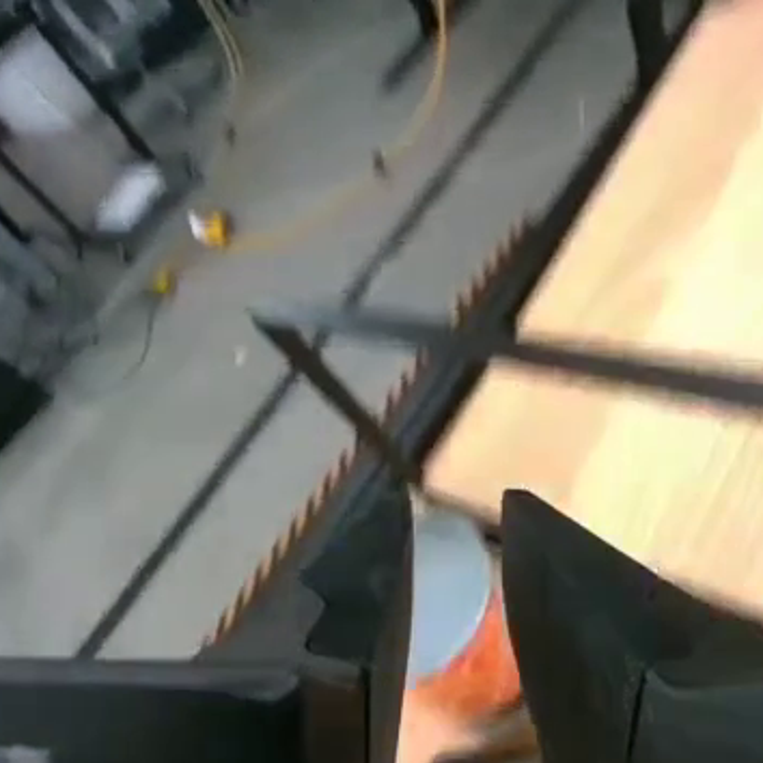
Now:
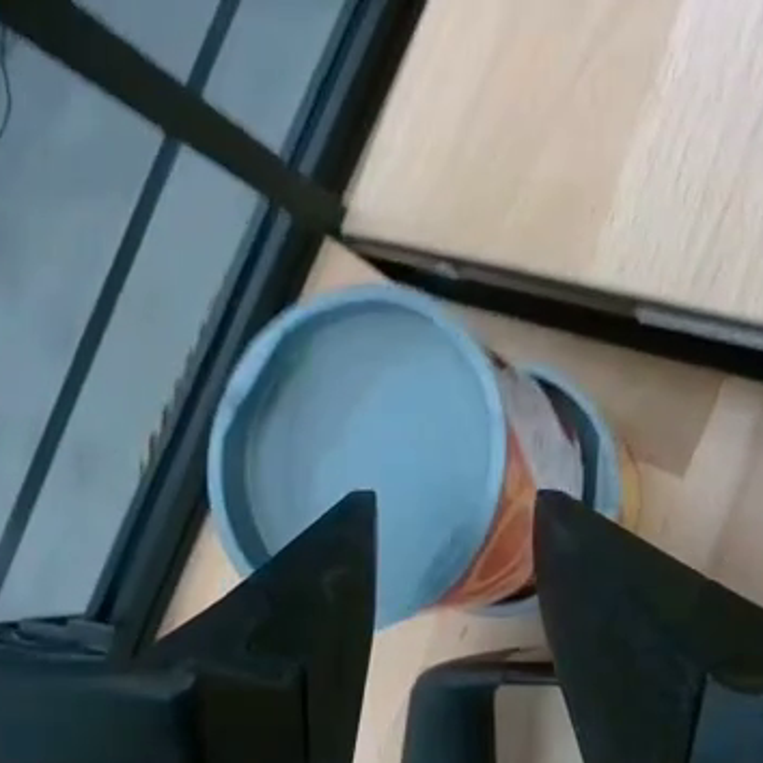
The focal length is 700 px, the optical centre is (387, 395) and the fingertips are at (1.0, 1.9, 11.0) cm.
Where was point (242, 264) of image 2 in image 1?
[329, 497]
